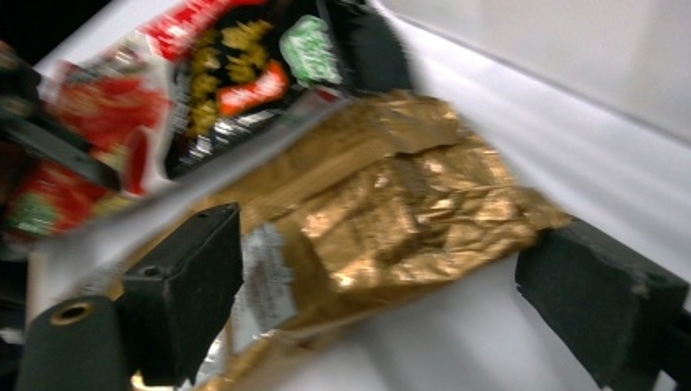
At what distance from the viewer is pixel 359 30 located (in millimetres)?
159

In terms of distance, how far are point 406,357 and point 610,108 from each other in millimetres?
99

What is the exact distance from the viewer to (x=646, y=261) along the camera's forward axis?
0.06m

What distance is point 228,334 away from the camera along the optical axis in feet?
0.33

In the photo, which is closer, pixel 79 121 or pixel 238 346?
pixel 238 346

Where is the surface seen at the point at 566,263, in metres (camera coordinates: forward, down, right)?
(0.071, 0.014, 0.045)

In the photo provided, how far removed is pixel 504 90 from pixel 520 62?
11 mm

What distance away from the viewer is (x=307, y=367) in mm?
116

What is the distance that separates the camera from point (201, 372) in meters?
0.10

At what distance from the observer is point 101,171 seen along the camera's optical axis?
15.3cm

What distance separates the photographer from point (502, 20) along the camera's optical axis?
0.12 metres

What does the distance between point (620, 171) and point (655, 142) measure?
1.3cm

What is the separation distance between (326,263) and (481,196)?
0.144 ft

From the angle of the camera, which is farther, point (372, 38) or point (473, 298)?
point (372, 38)

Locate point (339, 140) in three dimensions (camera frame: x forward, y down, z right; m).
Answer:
(0.115, -0.018, -0.002)

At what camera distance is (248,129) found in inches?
5.73

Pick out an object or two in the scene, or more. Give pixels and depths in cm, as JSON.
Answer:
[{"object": "gold foil packet", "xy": [391, 212], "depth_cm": 9.3}]

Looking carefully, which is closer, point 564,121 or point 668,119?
point 668,119
